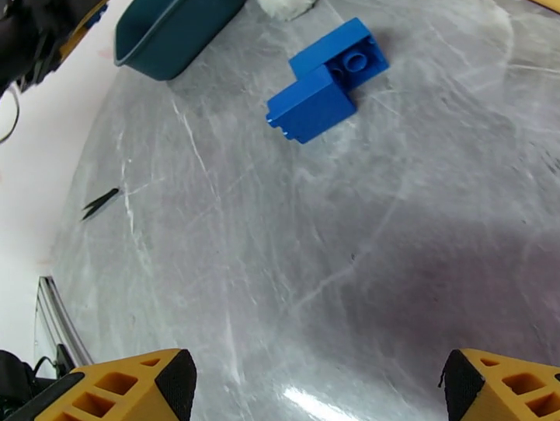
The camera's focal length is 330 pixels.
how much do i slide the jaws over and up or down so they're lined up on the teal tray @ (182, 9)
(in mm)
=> left by 124, up by 136
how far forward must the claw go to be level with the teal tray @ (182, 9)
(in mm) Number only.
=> 234
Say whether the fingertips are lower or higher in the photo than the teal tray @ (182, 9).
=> lower
